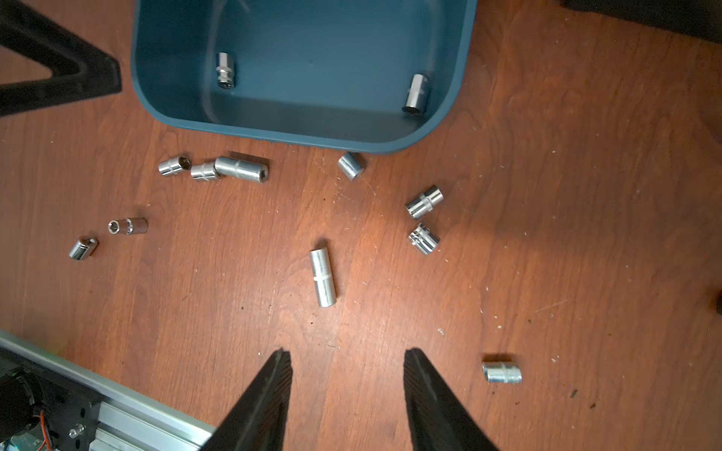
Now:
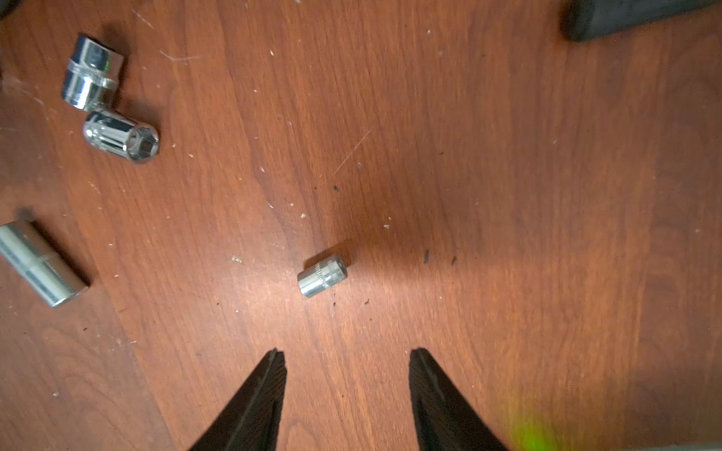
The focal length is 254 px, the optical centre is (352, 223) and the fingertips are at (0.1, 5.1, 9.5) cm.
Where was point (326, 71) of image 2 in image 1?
[554, 257]
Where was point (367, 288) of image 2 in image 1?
[521, 394]
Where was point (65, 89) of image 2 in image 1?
[411, 204]
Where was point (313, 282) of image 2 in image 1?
[499, 375]
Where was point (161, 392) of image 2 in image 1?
[334, 390]
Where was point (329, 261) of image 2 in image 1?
[513, 366]
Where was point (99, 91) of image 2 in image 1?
[425, 212]
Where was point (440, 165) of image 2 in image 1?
[606, 341]
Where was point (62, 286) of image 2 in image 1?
[330, 296]
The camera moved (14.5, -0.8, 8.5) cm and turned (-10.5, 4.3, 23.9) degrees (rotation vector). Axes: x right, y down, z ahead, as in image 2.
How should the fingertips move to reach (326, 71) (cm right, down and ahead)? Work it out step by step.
In image 1: (554, 257)
Lens distortion: small
With the camera's turn undone = (554, 257) rotated by (10.5, -4.3, -23.9) degrees = (516, 133)
Shift in x = 516 - 326 = 190 px
Pixels from centre = 516 - 352 = 164 px
Depth = (focal length * move right - pixels from centre * move ahead) / shift = (254 * 14.5 - 164 * 8.5) / 190 = (3683 - 1394) / 190 = 2289 / 190 = 12.0 cm
Right of the camera ~ -1.2 cm
Down from the camera ~ -6.6 cm
From the fingertips = (right, down, depth) - fingertips = (-1.2, -6.6, 12.0) - (0.1, 5.1, 9.5) = (-1.3, -11.7, 2.5) cm
Would closing now pinch that exact spot? no
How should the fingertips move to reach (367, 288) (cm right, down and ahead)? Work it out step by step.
In image 1: (521, 394)
Lens distortion: small
With the camera's turn undone = (521, 394) rotated by (10.5, -4.3, -23.9) degrees = (523, 261)
Shift in x = 523 - 367 = 156 px
Pixels from centre = 523 - 352 = 171 px
Depth = (focal length * move right - pixels from centre * move ahead) / shift = (254 * 14.5 - 171 * 8.5) / 156 = (3683 - 1453.5) / 156 = 2229.5 / 156 = 14.3 cm
Right of the camera ~ 0.8 cm
Down from the camera ~ 3.4 cm
From the fingertips = (right, down, depth) - fingertips = (0.8, 3.4, 14.3) - (0.1, 5.1, 9.5) = (0.7, -1.7, 4.8) cm
Would closing now pinch that exact spot? no
